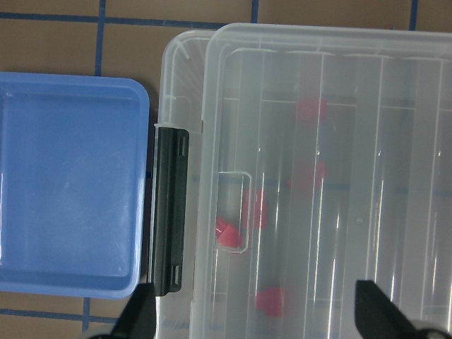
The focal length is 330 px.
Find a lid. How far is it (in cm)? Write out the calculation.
Pixel: (74, 131)
Edge pixels: (65, 295), (75, 76)
Size in the image = sqrt((75 - 65)^2 + (295 - 76)^2) = 219 px
Real size ≈ 33.3 cm
Distance = focal length * real size / size in the image = 330 * 33.3 / 219 = 50.2 cm
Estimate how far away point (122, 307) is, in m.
0.526
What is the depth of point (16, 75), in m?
0.491
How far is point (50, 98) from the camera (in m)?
0.513
